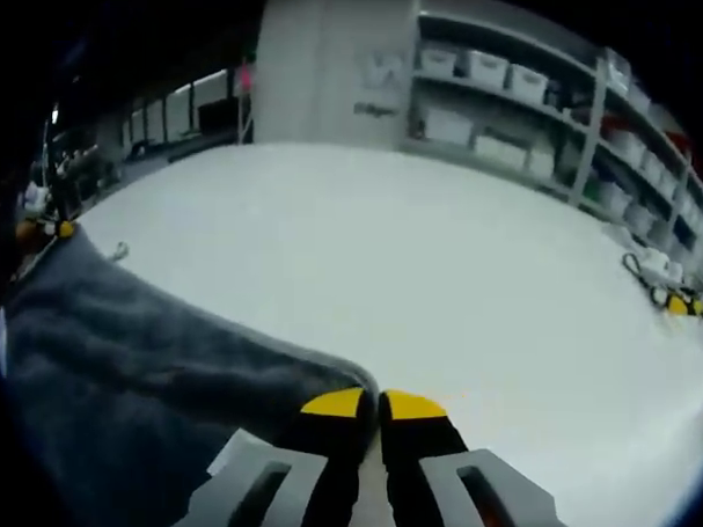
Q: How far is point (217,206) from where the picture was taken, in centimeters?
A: Roughly 32.4 centimeters.
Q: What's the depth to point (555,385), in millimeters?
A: It's 112 millimeters away.
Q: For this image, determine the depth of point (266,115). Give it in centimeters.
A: I'd say 221.9 centimeters.
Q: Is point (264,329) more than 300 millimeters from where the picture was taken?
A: no
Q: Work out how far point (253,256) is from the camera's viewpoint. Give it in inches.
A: 8.7 inches, roughly.
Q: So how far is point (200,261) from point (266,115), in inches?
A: 106.3 inches
